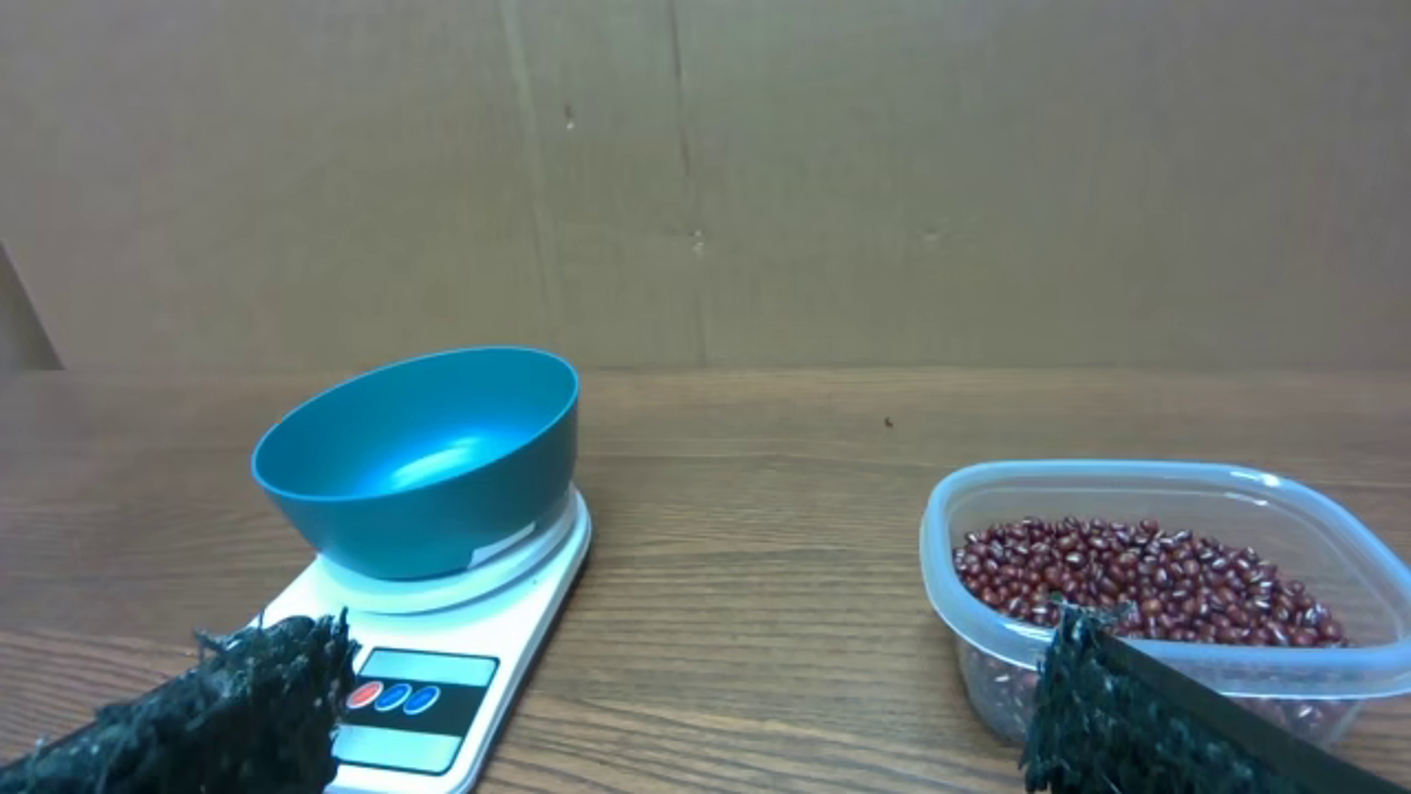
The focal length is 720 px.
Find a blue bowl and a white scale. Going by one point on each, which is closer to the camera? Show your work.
Blue bowl: pixel (413, 464), depth ≈ 44.2 cm
White scale: pixel (453, 631), depth ≈ 34.0 cm
Comparison: 34.0 < 44.2
Answer: white scale
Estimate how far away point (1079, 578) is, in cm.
29.8
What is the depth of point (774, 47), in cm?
53.4
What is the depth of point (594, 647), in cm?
35.3
